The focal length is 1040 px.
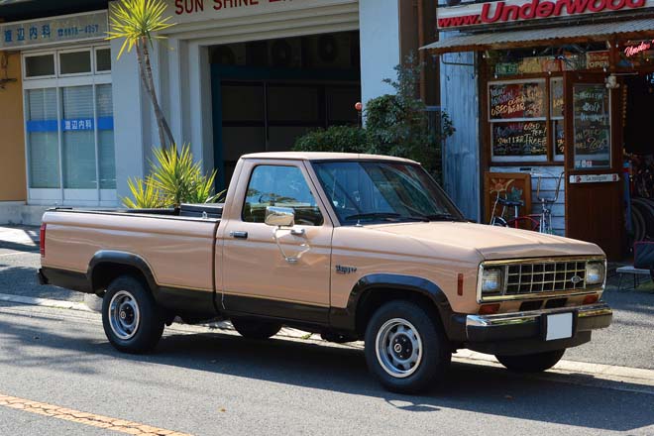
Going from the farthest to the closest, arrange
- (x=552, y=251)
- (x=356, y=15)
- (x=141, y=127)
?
(x=141, y=127)
(x=356, y=15)
(x=552, y=251)

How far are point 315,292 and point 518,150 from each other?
7359 mm

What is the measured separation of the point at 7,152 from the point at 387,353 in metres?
18.0

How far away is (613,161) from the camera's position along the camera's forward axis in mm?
14242

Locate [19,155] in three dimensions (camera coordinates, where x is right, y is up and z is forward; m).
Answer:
(-7.09, 1.45, 23.92)

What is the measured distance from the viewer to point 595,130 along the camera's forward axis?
1399 centimetres

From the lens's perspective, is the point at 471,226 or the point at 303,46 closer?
the point at 471,226

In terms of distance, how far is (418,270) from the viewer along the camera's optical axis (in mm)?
7484

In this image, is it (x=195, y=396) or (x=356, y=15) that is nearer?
(x=195, y=396)

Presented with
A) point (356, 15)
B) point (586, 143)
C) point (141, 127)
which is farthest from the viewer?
point (141, 127)

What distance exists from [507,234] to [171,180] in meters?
6.79

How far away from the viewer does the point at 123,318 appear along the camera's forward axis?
9.53m

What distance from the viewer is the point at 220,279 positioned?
870cm

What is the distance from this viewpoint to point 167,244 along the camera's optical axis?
29.6 ft

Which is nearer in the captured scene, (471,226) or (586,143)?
(471,226)

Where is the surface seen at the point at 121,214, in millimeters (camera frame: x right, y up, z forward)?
(-1899, 32, 9586)

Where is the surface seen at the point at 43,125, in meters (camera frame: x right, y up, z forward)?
(-6.36, 2.08, 23.27)

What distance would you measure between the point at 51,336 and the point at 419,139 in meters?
6.31

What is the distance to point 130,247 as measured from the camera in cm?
933

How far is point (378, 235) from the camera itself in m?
7.78

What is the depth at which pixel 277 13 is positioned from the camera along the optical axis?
59.4 ft

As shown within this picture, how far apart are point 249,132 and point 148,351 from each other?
13179mm

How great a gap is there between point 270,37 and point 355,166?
429 inches
